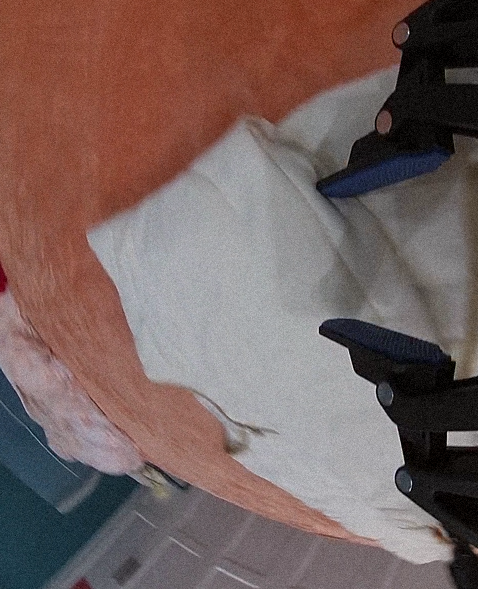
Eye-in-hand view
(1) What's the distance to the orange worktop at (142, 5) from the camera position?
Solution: 0.125 m
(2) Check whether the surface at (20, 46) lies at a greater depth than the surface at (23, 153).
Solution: no
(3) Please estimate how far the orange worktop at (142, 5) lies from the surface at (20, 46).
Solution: 0.216 m
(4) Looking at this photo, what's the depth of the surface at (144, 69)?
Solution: 0.157 m
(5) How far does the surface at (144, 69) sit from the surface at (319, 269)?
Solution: 0.166 m
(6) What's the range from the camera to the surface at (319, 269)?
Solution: 0.135 m
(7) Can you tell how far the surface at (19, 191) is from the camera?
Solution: 0.380 m
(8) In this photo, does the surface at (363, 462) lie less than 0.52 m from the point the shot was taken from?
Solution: yes
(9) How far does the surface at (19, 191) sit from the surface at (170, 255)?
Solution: 0.378 m
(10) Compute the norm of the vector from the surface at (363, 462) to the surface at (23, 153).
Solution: 0.538 m
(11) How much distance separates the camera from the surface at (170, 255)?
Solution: 0.190 m
